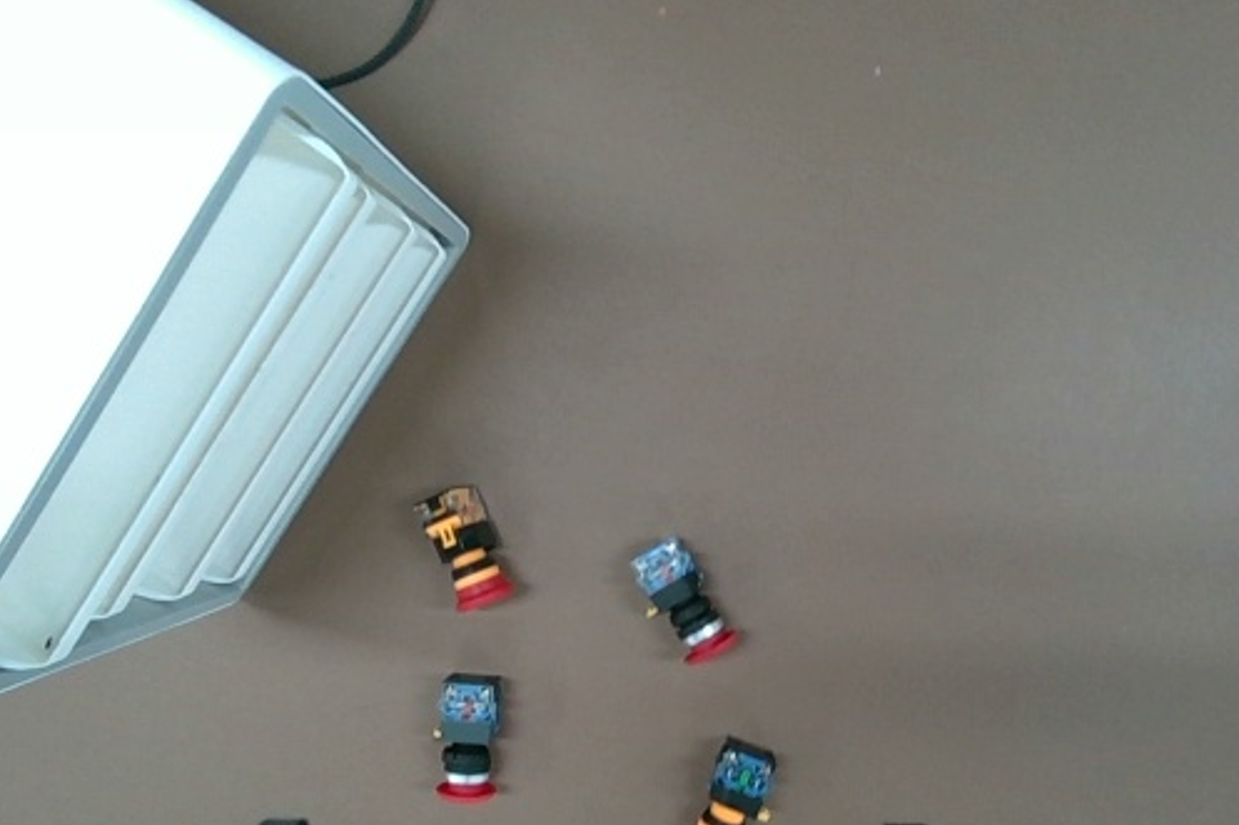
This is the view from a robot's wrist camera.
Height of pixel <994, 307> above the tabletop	0 centimetres
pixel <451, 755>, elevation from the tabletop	2 centimetres
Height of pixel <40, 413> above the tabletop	29 centimetres
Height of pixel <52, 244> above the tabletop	29 centimetres
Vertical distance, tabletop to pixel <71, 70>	29 centimetres
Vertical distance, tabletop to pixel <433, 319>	0 centimetres
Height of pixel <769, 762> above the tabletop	2 centimetres
